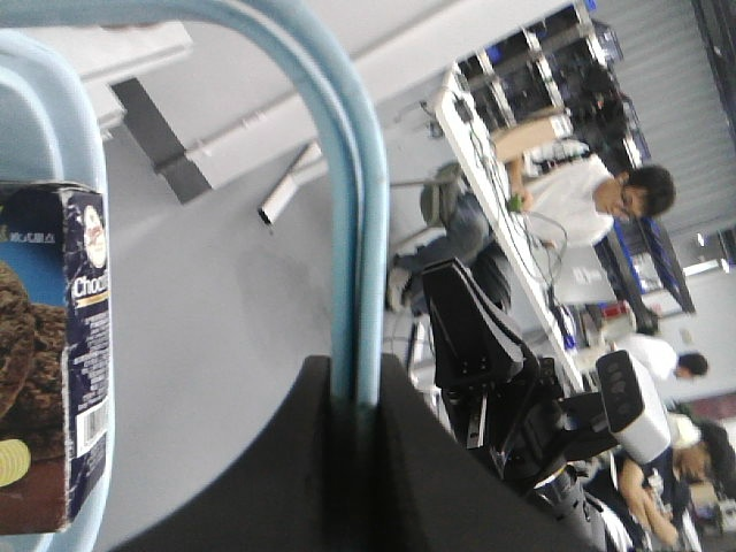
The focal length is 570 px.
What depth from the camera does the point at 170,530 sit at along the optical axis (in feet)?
0.197

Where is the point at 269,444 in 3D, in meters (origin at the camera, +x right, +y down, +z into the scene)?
(-0.012, 0.027, 0.081)

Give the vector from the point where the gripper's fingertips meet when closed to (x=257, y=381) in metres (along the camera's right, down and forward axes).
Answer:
(-0.281, 0.343, 1.507)

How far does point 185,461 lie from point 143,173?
0.733 metres

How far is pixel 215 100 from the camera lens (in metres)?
1.372

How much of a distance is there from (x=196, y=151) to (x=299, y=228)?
27.05 inches

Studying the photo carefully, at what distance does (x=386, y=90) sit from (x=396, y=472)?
1.281 m

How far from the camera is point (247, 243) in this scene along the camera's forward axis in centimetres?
178.8

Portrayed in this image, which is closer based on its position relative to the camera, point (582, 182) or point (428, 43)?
point (428, 43)

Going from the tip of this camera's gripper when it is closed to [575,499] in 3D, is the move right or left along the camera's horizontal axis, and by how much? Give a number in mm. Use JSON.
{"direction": "right", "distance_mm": 141}

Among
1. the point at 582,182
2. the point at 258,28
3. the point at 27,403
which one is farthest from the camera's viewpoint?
the point at 582,182

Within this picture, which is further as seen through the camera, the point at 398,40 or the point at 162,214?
the point at 162,214

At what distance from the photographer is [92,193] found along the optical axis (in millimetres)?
233

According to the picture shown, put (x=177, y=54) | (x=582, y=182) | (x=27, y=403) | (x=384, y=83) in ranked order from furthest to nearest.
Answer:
(x=582, y=182), (x=384, y=83), (x=177, y=54), (x=27, y=403)

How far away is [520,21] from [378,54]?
29.9 cm

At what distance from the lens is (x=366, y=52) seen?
125.1 cm

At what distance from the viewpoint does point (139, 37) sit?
0.978m

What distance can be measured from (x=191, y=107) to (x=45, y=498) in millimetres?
1296

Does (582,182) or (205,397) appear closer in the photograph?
(205,397)

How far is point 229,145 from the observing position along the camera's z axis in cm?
143.3

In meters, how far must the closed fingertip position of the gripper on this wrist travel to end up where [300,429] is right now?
0.037

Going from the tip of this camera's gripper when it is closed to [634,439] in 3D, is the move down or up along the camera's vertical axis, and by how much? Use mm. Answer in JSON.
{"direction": "down", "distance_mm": 80}

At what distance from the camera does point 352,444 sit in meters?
0.096

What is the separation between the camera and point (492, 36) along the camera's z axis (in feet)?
3.919

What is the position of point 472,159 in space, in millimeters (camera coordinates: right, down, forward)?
(350, -275, 1697)

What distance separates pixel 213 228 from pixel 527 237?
109.2 cm

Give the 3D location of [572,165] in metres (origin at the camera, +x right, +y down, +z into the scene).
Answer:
(0.839, -0.334, 2.203)
